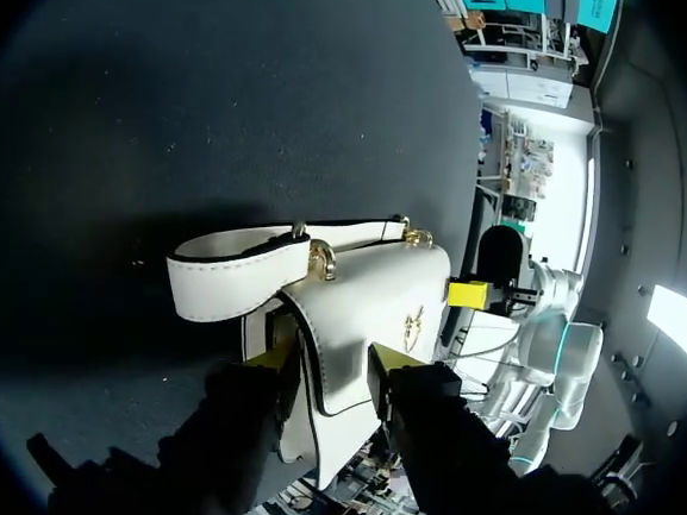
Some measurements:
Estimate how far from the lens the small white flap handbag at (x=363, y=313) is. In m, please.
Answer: 0.122 m
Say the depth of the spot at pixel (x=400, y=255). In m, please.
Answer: 0.184 m
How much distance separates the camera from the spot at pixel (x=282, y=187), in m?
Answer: 0.117 m
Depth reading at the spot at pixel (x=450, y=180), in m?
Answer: 0.370 m
